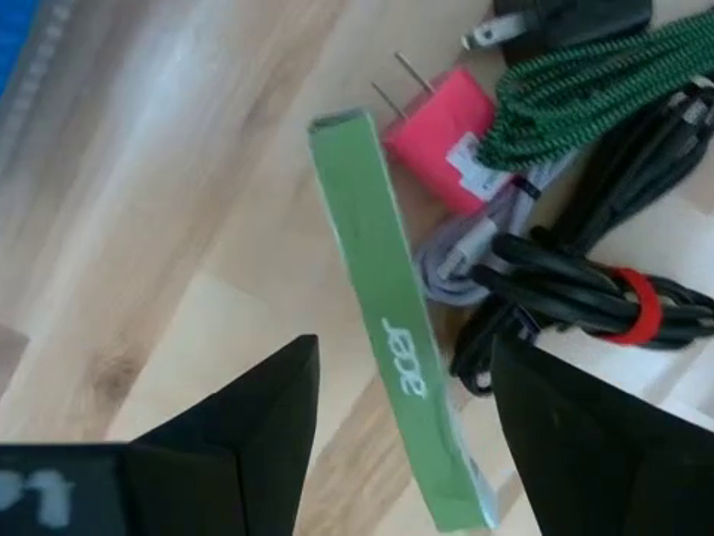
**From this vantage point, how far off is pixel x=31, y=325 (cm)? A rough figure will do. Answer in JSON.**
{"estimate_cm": 19}

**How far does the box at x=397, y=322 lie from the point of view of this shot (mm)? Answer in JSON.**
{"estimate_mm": 115}

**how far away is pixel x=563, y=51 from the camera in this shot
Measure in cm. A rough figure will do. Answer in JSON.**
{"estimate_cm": 15}

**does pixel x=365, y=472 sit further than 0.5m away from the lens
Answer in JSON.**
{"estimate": false}

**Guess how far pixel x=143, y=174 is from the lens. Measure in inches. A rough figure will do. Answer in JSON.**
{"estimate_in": 7}

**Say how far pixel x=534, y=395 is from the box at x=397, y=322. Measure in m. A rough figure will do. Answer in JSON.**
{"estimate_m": 0.04}

